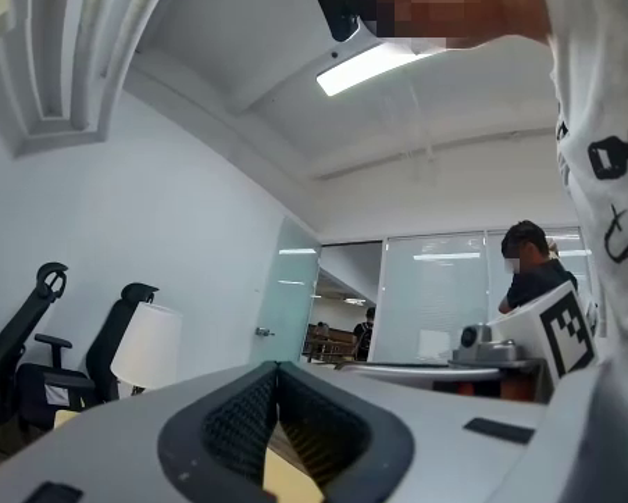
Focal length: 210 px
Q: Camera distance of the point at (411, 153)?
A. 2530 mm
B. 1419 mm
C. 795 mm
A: A
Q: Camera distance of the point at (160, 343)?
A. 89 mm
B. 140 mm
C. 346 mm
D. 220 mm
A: C
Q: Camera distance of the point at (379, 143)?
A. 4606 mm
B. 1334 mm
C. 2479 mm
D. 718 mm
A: C
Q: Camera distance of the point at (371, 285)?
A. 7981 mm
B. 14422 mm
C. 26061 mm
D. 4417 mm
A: D
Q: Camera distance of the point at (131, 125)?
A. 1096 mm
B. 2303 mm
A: A
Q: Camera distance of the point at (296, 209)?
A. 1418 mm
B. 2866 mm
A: B
